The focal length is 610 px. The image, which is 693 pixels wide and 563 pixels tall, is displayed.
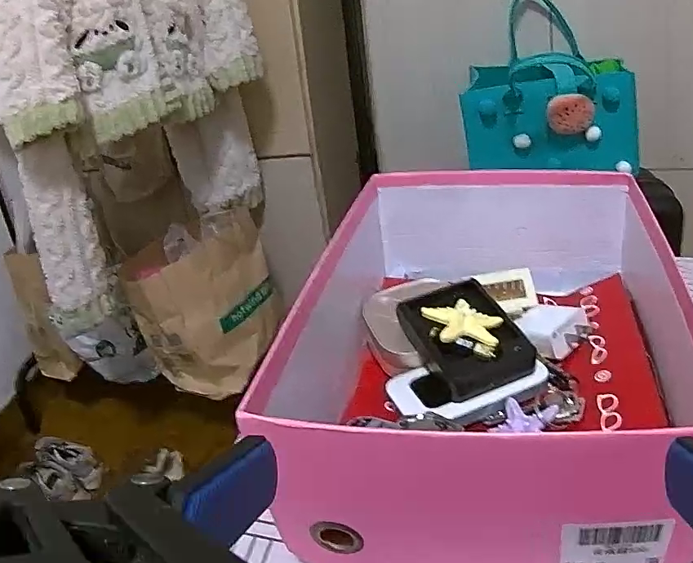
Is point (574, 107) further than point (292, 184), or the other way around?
point (292, 184)

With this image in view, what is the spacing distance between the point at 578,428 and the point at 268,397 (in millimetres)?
179

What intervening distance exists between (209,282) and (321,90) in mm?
514

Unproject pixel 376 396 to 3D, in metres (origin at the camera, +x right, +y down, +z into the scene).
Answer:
(0.020, 0.077, 0.410)

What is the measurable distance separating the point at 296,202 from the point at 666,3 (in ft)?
3.07

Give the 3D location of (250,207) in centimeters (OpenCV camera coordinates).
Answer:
(-22.9, -17.4, 143.7)

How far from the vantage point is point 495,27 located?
1072mm

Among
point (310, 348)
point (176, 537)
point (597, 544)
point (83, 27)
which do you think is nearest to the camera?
point (176, 537)

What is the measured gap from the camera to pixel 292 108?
1.35 meters

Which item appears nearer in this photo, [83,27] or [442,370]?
[442,370]

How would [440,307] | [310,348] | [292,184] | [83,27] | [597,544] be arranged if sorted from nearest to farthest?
1. [597,544]
2. [310,348]
3. [440,307]
4. [83,27]
5. [292,184]

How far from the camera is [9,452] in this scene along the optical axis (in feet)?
4.63

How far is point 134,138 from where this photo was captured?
4.528 feet

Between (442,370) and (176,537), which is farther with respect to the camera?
(442,370)

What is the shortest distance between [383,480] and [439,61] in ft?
3.37

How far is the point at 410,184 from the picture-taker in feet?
1.59

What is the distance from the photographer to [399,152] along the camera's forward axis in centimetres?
122.6

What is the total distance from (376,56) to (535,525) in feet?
3.47

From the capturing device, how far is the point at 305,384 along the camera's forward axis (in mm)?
332

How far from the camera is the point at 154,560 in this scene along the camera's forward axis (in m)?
0.07

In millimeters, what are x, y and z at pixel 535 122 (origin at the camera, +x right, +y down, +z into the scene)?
(310, -271, 972)

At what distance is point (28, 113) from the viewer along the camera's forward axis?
819mm

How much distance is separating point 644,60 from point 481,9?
13.19 inches
